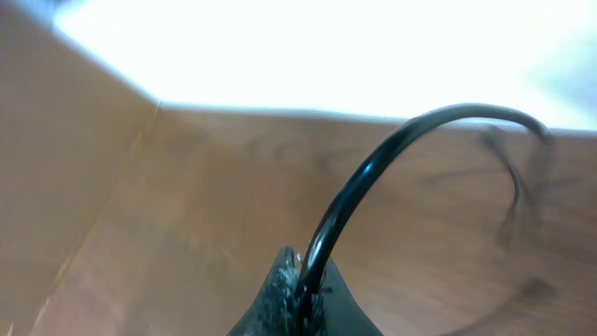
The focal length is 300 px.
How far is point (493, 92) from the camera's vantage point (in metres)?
0.381

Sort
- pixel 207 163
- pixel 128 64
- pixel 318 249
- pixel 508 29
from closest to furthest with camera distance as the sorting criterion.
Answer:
pixel 318 249 → pixel 508 29 → pixel 207 163 → pixel 128 64

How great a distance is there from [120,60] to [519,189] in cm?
97.8

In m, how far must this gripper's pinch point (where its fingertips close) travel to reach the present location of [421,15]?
0.330

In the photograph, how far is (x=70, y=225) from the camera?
2.954 ft

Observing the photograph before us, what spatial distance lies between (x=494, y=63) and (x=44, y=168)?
1.048 metres

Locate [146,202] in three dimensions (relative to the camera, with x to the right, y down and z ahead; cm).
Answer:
(-41.6, 9.9, 84.4)

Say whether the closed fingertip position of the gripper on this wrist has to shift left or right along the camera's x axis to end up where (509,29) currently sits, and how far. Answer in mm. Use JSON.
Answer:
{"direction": "right", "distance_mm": 213}

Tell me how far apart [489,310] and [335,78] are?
0.384 meters

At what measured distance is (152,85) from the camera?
92.9 cm

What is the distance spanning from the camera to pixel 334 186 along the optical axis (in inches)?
21.78

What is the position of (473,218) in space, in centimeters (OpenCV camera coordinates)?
(24.6, 7.2, 41.6)

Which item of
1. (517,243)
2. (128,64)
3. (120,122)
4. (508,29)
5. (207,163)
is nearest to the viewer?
(508,29)

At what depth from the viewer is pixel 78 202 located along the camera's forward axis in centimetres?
90.8

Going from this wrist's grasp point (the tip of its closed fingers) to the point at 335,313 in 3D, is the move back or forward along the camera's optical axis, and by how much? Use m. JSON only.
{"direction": "back", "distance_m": 0.037}

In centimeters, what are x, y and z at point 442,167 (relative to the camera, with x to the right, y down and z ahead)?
(22.8, 0.1, 46.7)

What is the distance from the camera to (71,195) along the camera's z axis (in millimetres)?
890

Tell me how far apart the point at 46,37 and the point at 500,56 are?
1.012 m

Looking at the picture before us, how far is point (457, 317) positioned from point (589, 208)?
8.01 inches

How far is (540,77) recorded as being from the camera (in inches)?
13.15

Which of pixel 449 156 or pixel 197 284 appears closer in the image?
pixel 449 156

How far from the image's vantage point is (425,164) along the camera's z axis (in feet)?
1.584

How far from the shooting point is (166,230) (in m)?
0.748

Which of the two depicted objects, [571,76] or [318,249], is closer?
[318,249]

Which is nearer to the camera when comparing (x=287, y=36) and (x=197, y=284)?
(x=287, y=36)

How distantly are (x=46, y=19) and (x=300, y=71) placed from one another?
742mm

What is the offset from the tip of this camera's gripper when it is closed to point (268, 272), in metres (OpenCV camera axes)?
(-0.049, 0.156, 0.453)
